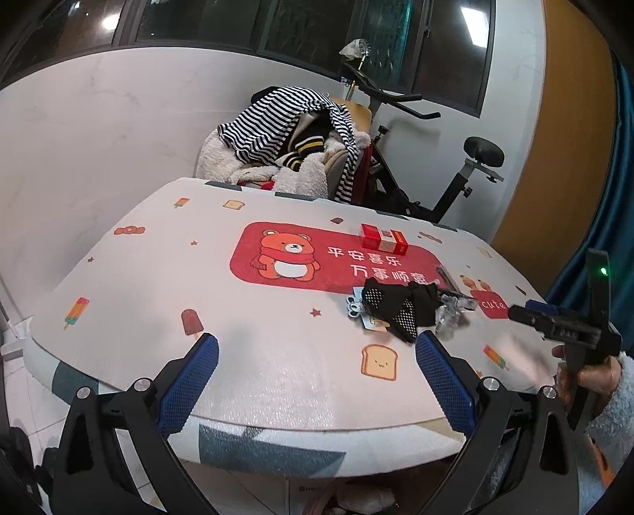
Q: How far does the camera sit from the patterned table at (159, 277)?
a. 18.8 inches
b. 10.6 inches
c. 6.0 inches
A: b. 10.6 inches
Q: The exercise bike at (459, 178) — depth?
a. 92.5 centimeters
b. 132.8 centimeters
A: a. 92.5 centimeters
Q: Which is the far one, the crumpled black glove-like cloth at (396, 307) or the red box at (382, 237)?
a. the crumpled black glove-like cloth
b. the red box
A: b. the red box
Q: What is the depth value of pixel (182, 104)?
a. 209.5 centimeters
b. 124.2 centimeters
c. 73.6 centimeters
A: c. 73.6 centimeters
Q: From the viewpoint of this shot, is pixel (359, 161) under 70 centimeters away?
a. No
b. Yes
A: a. No
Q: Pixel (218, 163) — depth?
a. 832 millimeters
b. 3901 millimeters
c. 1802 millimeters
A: a. 832 millimeters
